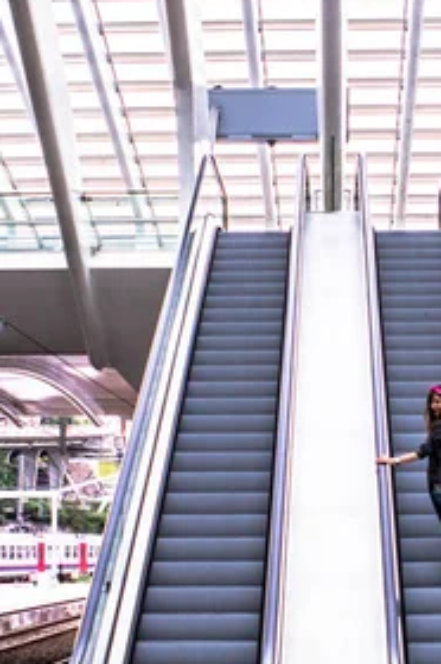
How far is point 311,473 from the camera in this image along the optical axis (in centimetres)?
926

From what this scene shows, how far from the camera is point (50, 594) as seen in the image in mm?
37334

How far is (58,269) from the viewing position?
16952 mm

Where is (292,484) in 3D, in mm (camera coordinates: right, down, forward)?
(568, 1202, 9142)

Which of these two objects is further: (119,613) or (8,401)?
(8,401)

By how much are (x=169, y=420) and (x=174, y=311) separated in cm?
189

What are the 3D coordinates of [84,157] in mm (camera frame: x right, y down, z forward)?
(-2894, -3712, 25410)

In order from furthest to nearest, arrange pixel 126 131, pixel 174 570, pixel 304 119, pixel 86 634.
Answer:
pixel 126 131 → pixel 304 119 → pixel 174 570 → pixel 86 634

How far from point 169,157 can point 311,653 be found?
18.8 metres

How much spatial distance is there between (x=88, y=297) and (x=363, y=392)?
23.8 feet

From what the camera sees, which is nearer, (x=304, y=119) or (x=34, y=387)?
(x=304, y=119)

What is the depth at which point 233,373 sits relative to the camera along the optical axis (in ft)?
37.3

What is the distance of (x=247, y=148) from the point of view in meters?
23.9

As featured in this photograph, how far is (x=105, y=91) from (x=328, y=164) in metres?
6.42

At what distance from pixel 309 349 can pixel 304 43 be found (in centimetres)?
1201

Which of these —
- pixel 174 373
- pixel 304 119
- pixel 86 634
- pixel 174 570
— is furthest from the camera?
pixel 304 119

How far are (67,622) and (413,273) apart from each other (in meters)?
20.3

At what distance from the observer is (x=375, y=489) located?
8973mm

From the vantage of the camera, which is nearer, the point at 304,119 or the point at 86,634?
the point at 86,634

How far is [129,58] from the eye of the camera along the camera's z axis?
22180 mm

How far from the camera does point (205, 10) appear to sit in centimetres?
2117

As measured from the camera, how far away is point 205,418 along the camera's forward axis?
10622 millimetres

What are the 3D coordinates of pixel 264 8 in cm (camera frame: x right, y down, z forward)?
(79, -575, 2105)
